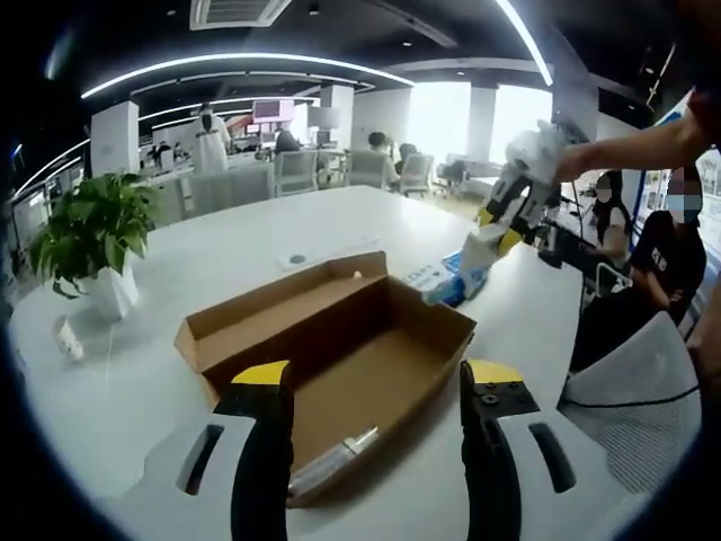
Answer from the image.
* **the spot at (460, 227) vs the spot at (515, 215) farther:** The spot at (460, 227).
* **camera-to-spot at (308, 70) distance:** 4.0 metres.
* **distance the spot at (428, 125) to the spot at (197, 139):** 4.7 metres.
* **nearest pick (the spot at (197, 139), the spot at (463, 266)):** The spot at (463, 266).
